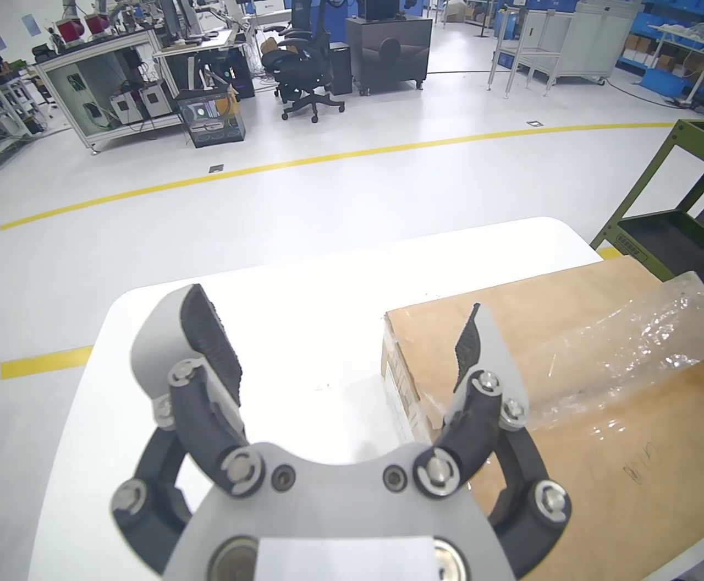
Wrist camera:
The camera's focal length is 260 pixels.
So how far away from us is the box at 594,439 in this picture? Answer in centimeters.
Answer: Roughly 18.1 centimeters.
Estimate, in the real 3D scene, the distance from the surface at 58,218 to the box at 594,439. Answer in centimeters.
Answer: Roughly 288.9 centimeters.
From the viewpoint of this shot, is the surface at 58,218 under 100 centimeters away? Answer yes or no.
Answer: No.
